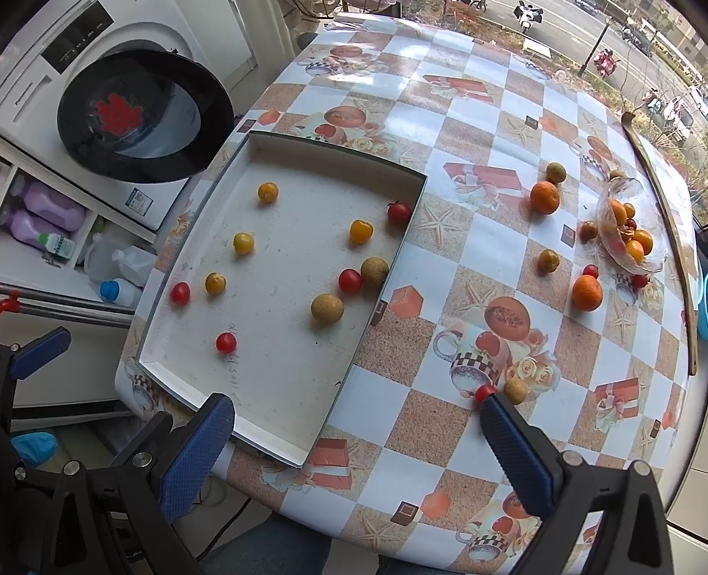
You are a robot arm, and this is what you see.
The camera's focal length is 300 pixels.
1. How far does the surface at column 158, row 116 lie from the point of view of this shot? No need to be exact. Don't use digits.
twenty-seven inches
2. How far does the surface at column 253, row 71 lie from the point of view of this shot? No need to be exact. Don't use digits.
forty-five inches
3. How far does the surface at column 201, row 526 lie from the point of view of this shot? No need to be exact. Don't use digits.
twenty-eight inches
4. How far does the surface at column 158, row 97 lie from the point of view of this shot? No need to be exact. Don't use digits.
twenty-five inches
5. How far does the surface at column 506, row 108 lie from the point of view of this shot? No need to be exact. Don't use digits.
twelve inches
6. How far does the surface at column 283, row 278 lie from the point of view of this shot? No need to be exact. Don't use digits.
eleven inches
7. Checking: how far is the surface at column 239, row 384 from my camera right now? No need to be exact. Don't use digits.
ten inches
